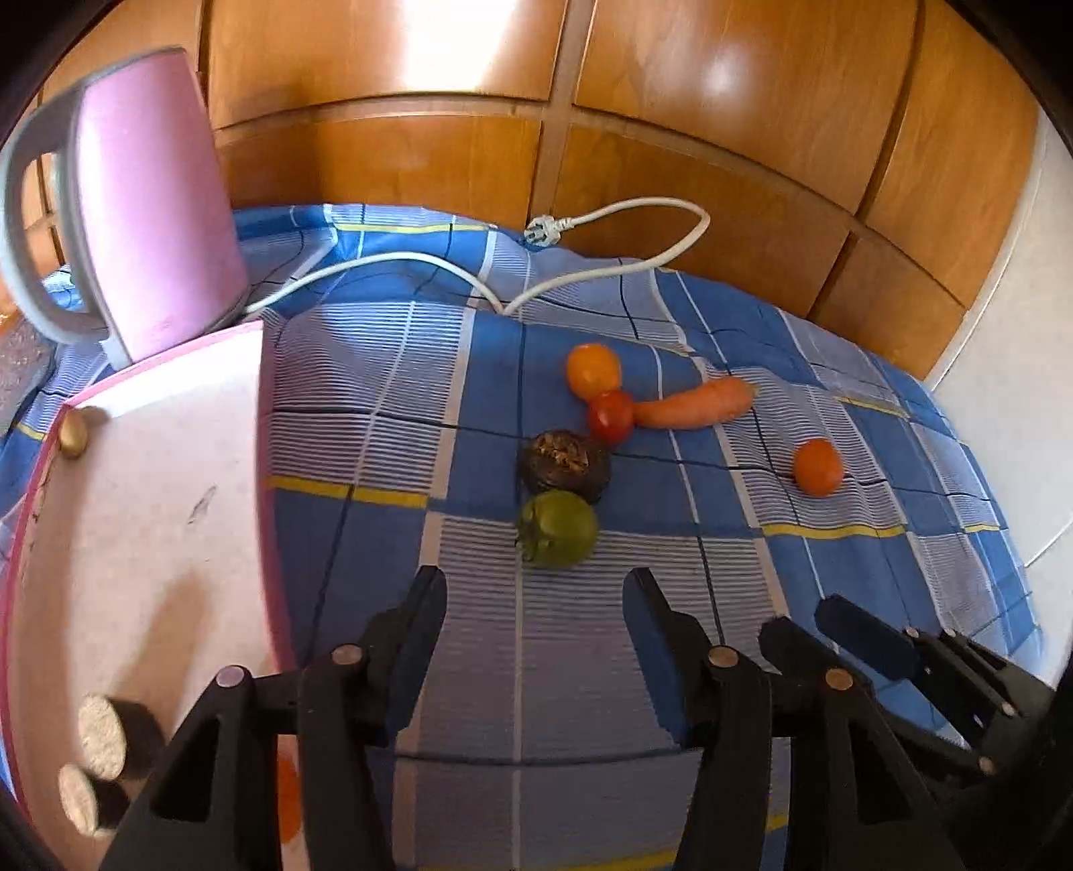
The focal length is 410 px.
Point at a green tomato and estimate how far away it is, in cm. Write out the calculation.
Location: (557, 530)
Endpoints: (555, 569), (563, 490)
Span in the image = sqrt((563 - 555)^2 + (569 - 490)^2) = 79 px
Real span: about 3.2 cm
Depth = focal length * real span / span in the image = 410 * 3.2 / 79 = 16.6 cm
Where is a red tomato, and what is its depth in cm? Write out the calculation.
Location: (611, 416)
Endpoints: (611, 391), (611, 446)
Span in the image = 446 - 391 = 55 px
Real span: about 3.0 cm
Depth = focal length * real span / span in the image = 410 * 3.0 / 55 = 22.4 cm
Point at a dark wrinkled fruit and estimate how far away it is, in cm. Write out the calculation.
Location: (564, 464)
Endpoints: (518, 457), (611, 472)
Span in the image = sqrt((611 - 518)^2 + (472 - 457)^2) = 94 px
Real span: about 4.4 cm
Depth = focal length * real span / span in the image = 410 * 4.4 / 94 = 19.2 cm
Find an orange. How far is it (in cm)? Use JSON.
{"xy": [819, 466], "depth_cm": 21.7}
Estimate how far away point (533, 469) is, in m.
0.186
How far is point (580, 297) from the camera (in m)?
0.322
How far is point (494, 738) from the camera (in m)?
0.122
